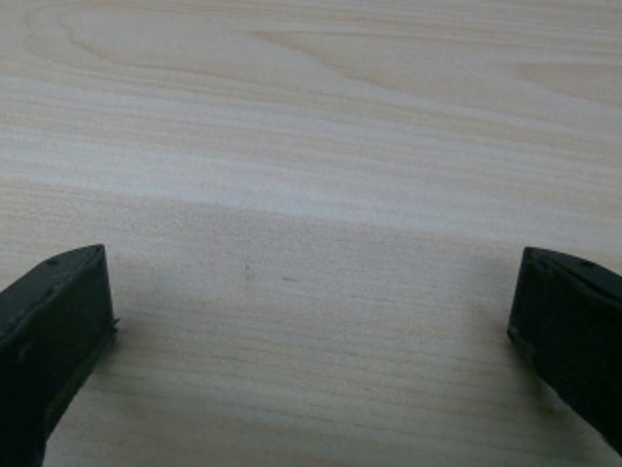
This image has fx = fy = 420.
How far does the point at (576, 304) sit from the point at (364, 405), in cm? 4.9 centimetres
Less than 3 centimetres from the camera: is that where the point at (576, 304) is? no
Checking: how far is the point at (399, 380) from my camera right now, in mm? 104 millimetres
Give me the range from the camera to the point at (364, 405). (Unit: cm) 10.1 centimetres
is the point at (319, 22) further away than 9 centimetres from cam yes
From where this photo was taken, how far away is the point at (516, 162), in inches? 5.6 inches
